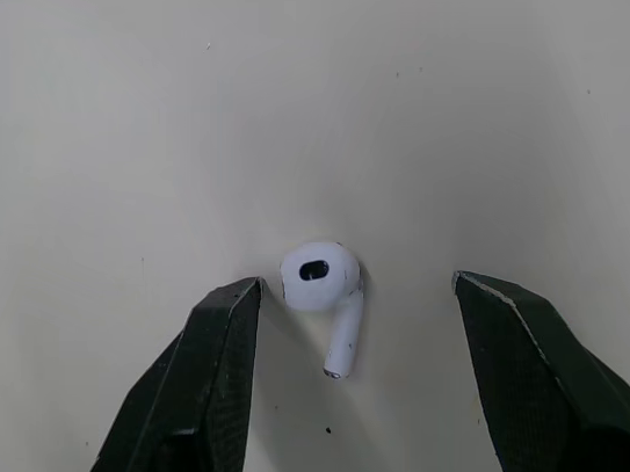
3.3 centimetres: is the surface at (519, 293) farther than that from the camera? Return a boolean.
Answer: True
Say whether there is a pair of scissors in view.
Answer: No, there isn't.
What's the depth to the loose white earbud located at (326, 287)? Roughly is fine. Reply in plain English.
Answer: Roughly 9 centimetres from the viewpoint.
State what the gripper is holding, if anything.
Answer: Nothing; its jaws are open.
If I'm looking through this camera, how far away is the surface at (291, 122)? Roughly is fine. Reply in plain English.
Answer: Its depth is about 10 centimetres.
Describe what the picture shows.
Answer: A single white wireless earbud lies on a pale, slightly speckled surface between the two dark jaws of a gripper.
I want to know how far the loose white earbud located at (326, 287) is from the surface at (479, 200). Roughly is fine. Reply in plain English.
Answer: Roughly 4 centimetres.
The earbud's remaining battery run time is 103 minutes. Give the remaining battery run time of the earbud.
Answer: The earbud has 103 minutes of battery run time remaining.
